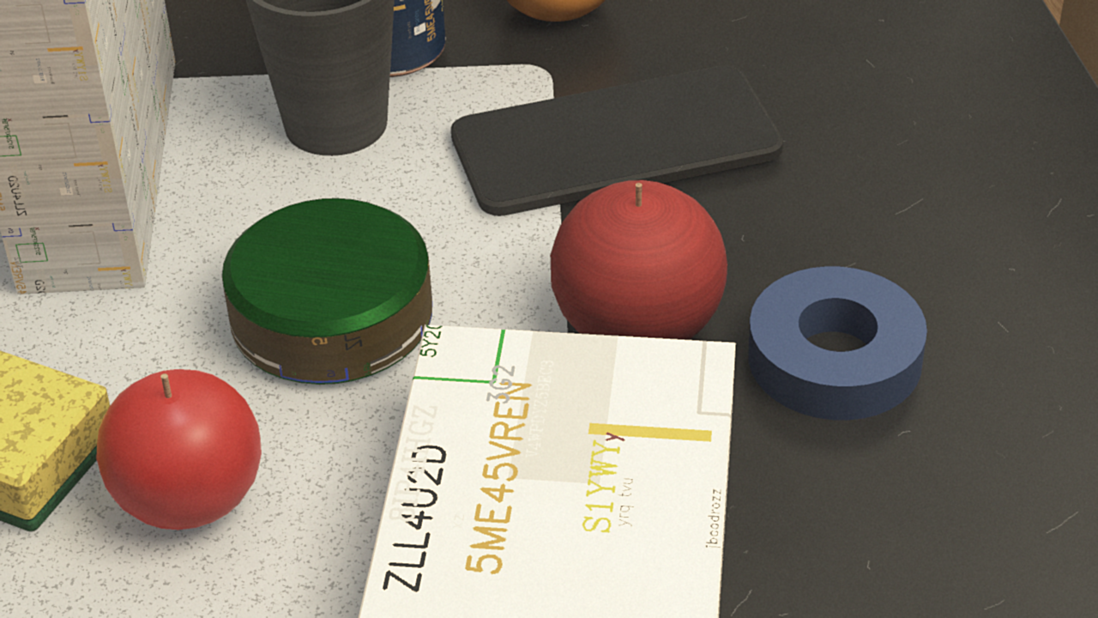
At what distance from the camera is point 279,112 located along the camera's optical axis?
0.979m

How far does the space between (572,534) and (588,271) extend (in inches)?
5.17

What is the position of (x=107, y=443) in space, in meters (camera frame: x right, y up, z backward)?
(-0.162, -0.049, -0.759)

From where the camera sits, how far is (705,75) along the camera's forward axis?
0.978 m

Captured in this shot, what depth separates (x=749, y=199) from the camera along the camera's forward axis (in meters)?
0.925

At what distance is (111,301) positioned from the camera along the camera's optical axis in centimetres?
88.3

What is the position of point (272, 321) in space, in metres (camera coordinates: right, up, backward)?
(-0.110, -0.005, -0.822)

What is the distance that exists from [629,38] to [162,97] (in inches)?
9.02

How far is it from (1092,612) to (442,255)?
31.6cm

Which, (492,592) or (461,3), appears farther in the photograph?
(461,3)

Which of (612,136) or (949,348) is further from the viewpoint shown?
(612,136)

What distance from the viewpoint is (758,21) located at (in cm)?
102.6

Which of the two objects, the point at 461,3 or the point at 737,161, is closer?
the point at 737,161

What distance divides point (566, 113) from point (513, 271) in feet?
0.340

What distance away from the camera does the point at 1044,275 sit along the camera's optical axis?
34.76 inches

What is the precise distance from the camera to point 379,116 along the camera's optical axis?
95.2 centimetres

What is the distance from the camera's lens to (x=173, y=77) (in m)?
1.004

